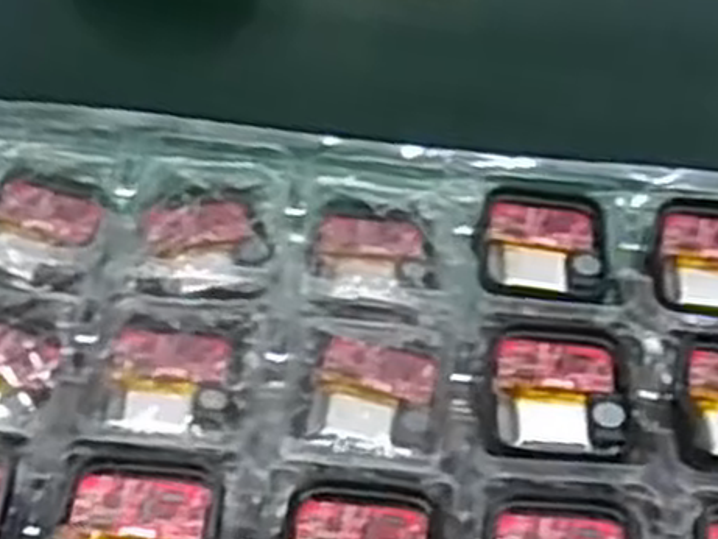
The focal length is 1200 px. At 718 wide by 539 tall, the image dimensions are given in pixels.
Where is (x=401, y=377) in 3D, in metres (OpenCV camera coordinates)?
(0.011, 0.029, 0.322)

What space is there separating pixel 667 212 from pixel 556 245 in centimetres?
3.6

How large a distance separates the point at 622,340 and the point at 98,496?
5.63 inches

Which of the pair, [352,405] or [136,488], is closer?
[136,488]

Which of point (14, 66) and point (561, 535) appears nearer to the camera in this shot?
point (561, 535)

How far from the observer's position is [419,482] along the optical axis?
0.950 feet

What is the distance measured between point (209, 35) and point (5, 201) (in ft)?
2.879

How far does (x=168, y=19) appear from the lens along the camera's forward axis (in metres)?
1.183

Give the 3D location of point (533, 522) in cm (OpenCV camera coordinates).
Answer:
(4.1, 6.0, 28.0)

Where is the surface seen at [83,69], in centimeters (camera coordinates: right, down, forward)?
(-26.1, -18.8, 116.4)

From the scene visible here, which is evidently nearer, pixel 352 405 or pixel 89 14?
pixel 352 405

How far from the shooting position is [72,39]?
1.145 metres

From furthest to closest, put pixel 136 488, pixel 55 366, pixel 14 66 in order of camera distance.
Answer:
pixel 14 66
pixel 55 366
pixel 136 488

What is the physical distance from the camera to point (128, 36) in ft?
3.846

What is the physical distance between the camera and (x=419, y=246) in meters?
0.361

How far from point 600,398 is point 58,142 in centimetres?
18.1

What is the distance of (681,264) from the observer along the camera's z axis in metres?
0.349

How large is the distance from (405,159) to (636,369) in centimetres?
10.0

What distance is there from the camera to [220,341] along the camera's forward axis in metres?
0.326

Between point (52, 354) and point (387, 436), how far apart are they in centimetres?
9.0

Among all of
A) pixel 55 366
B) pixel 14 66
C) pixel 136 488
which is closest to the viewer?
pixel 136 488

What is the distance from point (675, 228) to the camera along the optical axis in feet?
1.166

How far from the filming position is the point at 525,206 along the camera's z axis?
1.181 ft
